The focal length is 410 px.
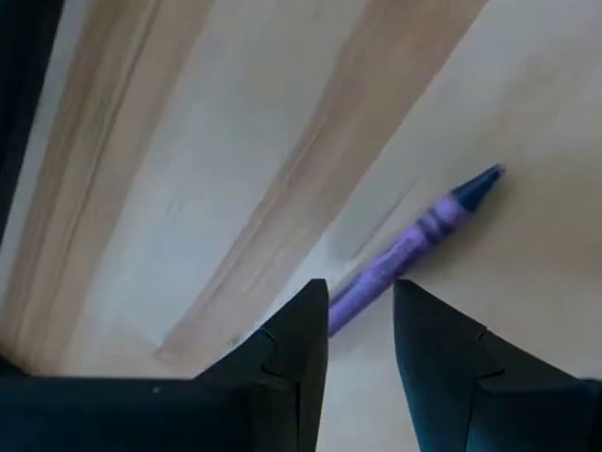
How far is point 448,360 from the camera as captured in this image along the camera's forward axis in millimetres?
66

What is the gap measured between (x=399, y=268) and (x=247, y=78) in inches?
2.53

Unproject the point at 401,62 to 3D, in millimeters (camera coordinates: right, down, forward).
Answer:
(24, -39, 95)

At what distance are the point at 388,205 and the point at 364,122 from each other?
0.023 meters

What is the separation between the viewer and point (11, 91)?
12.2 cm

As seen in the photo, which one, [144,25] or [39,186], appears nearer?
[144,25]

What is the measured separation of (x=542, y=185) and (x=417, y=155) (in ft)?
0.103

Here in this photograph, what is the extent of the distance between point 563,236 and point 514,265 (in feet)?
0.046

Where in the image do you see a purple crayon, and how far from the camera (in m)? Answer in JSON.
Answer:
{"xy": [425, 232], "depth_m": 0.103}

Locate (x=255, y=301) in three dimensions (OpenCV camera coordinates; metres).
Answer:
(-0.014, 0.024, 0.132)

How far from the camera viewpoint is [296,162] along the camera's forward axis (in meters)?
0.111

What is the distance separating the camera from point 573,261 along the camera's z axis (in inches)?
3.95

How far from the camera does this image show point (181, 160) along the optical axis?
120 mm

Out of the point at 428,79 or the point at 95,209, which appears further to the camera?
the point at 95,209

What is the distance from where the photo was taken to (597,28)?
82 millimetres

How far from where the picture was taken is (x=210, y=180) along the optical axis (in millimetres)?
120

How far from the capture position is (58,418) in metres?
0.035
